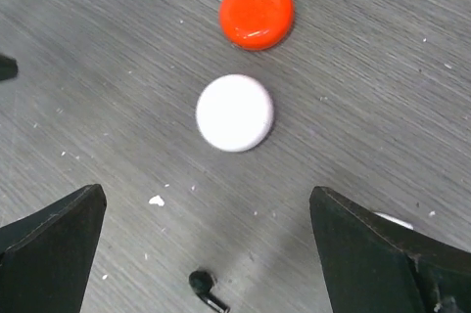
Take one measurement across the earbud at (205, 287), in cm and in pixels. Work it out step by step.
Physical span ≈ 3.3 cm
Opposite edges: (191, 273), (229, 310)
Apparent span = sqrt((229 - 191)^2 + (310 - 273)^2) = 53 px
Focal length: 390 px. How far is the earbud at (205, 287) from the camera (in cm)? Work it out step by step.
Distance from the camera = focal length * physical span / apparent span = 390 * 3.3 / 53 = 24.3 cm
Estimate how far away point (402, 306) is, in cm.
7.8
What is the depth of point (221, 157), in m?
0.257
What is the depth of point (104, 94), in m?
0.286
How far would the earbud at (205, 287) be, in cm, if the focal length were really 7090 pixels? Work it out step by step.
Distance from the camera = focal length * physical span / apparent span = 7090 * 3.3 / 53 = 441.5 cm
